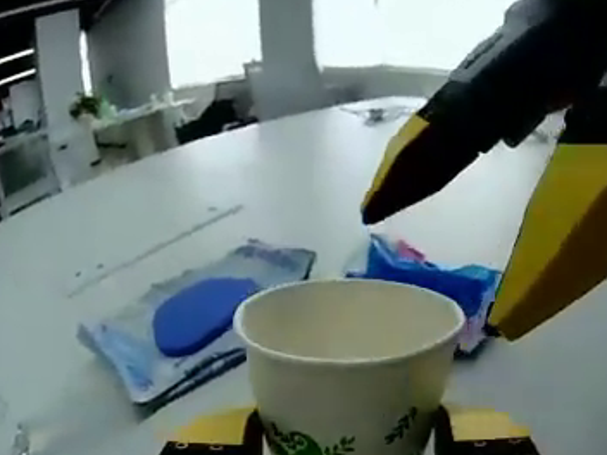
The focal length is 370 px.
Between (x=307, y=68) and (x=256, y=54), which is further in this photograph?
(x=256, y=54)

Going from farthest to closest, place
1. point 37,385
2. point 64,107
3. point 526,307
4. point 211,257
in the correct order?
1. point 64,107
2. point 211,257
3. point 37,385
4. point 526,307

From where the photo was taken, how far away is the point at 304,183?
62.8cm

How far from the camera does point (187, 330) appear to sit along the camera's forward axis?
286mm

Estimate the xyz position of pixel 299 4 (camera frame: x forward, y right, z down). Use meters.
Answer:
(2.696, -0.077, -1.895)

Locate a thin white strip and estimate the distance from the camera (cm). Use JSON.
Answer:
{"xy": [156, 247], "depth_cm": 46.1}

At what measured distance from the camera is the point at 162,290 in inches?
13.28

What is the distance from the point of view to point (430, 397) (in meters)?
0.087

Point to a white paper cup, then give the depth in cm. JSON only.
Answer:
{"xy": [345, 402], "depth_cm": 8.0}

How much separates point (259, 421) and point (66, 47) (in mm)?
6150

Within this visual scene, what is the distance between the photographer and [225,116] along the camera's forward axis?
258.3cm

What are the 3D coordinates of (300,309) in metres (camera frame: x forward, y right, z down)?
(0.133, -0.001, 0.030)

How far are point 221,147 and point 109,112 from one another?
9.229ft

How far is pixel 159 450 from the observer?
19.3 cm

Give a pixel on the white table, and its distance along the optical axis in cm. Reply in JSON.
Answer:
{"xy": [268, 186], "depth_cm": 62.8}

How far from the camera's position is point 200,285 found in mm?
343

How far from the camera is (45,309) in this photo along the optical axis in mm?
349

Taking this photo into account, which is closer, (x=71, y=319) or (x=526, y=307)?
(x=526, y=307)

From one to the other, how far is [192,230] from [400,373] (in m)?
0.460

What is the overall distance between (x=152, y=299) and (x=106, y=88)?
252.64 inches

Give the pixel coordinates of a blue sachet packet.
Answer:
(437, 286)
